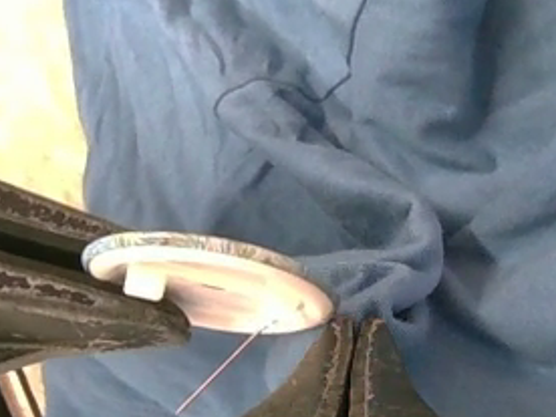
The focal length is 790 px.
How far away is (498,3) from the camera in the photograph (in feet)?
0.647

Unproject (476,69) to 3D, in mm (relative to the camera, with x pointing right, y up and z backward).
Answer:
(49, 34, -193)

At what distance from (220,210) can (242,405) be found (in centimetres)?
6.2

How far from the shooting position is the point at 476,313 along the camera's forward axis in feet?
0.566

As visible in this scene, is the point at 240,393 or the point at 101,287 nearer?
the point at 101,287

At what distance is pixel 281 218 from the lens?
0.789 ft

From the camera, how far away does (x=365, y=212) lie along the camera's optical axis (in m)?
0.196

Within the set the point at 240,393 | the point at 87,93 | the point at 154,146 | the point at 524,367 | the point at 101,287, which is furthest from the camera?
the point at 87,93

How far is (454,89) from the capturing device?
19.1 cm

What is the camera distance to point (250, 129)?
21.3 centimetres

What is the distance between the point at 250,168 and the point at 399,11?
3.17 inches

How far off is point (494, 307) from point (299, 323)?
0.050m

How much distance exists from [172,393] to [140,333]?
99 millimetres

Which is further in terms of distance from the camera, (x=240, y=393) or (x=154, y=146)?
(x=154, y=146)

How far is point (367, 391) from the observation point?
4.08 inches

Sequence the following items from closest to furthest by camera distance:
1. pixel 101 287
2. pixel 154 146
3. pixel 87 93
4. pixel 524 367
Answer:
pixel 101 287 → pixel 524 367 → pixel 154 146 → pixel 87 93

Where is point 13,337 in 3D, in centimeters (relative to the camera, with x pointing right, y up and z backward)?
(-4.9, -2.4, -15.5)

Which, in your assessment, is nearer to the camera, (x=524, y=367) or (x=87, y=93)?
(x=524, y=367)

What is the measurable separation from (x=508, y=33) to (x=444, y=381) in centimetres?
8.8

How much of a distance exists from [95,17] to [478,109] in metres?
0.165

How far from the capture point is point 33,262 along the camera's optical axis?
137 millimetres

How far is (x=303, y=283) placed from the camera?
0.131 meters

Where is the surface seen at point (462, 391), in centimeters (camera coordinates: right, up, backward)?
(4.3, -4.3, -17.9)
